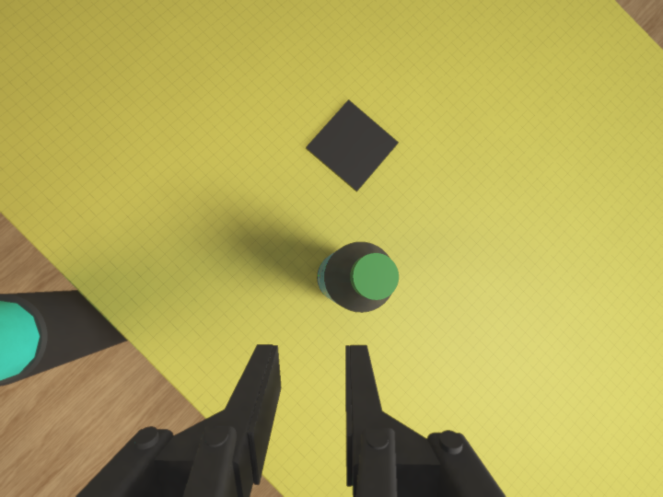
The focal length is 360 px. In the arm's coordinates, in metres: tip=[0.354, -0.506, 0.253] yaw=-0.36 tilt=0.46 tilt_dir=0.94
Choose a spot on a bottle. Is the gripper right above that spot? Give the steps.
Bottle: at (365, 277)
Spot straight below the gripper: (301, 303)
Offset right in the image: about 0.039 m
Offset up in the image: about 0.027 m
Image right, in the arm's axes = (cos(yaw), sin(yaw)) = (cos(-0.36), sin(-0.36)) = (0.936, -0.352)
Image up, in the arm's axes = (-sin(yaw), cos(yaw)) = (0.352, 0.936)
Move = offset right * image right + offset up * image up = 0.039 * (0.936, -0.352) + 0.027 * (0.352, 0.936) = (0.046, 0.012) m
New position = tip + move = (0.354, -0.506) + (0.046, 0.012) = (0.400, -0.494) m
Length of the move = sqrt(0.046^2 + 0.012^2) = 0.048 m
Lined up (within 0.02 m)? 0.048 >= 0.02, so no
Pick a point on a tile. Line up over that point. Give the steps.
Tile: at (352, 145)
Spot straight below the gripper: (301, 303)
Offset right in the image: about 0.058 m
Offset up in the image: about 0.180 m
Image right, in the arm's axes = (cos(yaw), sin(yaw)) = (cos(-0.36), sin(-0.36)) = (0.936, -0.352)
Image up, in the arm's axes = (-sin(yaw), cos(yaw)) = (0.352, 0.936)
Move = offset right * image right + offset up * image up = 0.058 * (0.936, -0.352) + 0.180 * (0.352, 0.936) = (0.118, 0.148) m
New position = tip + move = (0.354, -0.506) + (0.118, 0.148) = (0.472, -0.358) m
Length of the move = sqrt(0.118^2 + 0.148^2) = 0.189 m
Lined up before the move (within 0.02 m)? 0.189 >= 0.02, so no
